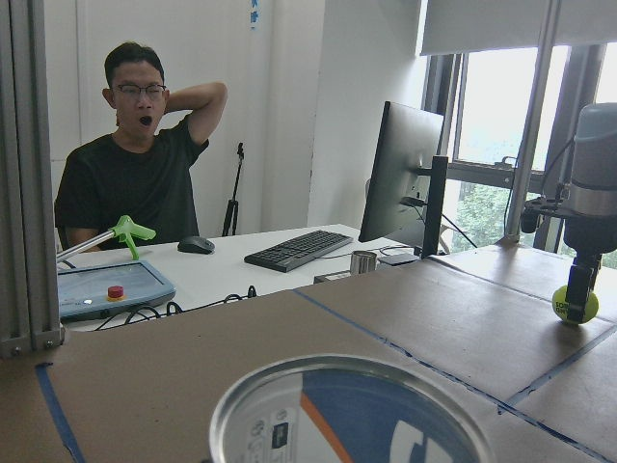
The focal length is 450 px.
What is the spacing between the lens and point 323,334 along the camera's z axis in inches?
25.36

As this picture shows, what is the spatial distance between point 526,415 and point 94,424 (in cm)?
44.6

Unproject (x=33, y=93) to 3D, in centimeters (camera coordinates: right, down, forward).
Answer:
(-28.3, -14.5, 45.8)

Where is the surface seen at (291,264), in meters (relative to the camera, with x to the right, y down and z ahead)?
(-0.046, 0.082, 1.194)

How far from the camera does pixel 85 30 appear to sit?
6.697ft

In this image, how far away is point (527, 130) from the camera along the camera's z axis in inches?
47.46

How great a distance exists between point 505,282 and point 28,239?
85.7 cm

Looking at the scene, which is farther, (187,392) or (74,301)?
(74,301)

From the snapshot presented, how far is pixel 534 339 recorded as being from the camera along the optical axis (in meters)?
0.684

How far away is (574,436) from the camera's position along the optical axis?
1.501 feet

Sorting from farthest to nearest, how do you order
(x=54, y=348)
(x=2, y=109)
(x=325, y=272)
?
(x=325, y=272) → (x=54, y=348) → (x=2, y=109)

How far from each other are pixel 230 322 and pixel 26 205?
303 mm

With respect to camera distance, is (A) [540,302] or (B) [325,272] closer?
(A) [540,302]

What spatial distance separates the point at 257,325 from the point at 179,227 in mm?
828

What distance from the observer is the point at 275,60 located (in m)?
2.342

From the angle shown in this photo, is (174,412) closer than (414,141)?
Yes

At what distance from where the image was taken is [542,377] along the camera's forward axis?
570 millimetres

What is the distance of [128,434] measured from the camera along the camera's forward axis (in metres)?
0.413

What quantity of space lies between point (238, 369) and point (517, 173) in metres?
1.018

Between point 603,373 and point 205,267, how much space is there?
0.869m

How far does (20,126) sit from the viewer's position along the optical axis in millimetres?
456

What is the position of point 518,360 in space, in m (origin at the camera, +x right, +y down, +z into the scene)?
(0.285, 0.172, 0.611)

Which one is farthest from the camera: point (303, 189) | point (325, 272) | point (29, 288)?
point (303, 189)
